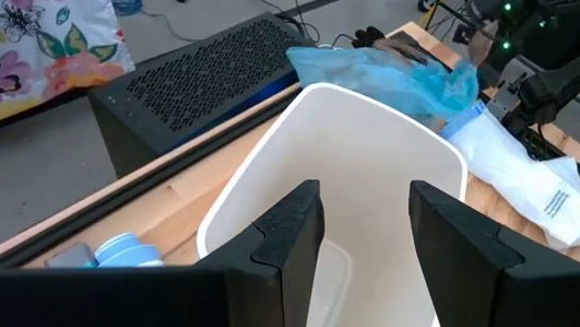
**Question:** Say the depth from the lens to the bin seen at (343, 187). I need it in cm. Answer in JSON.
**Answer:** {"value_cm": 44.4}

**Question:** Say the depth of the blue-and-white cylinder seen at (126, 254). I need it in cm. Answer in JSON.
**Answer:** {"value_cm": 43.6}

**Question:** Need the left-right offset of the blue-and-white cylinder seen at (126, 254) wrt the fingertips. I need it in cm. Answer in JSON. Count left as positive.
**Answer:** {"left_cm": 27.1}

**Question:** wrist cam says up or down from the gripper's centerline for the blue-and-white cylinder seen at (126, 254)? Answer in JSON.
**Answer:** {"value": "down"}

